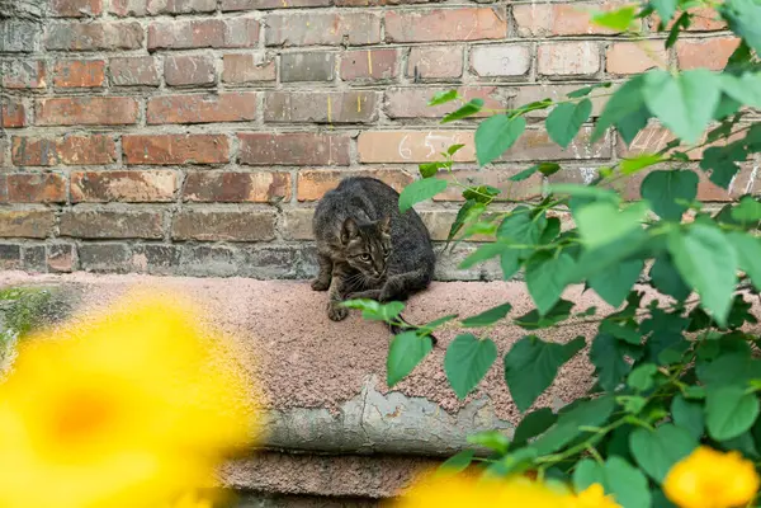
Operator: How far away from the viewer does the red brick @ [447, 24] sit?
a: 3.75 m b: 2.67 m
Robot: b
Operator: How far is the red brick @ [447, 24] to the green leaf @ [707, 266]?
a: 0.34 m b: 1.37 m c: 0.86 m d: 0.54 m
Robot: b
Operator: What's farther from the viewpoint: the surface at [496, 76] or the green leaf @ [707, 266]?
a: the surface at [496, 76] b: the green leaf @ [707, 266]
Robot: a
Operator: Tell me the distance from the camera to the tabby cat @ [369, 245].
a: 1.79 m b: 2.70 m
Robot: b
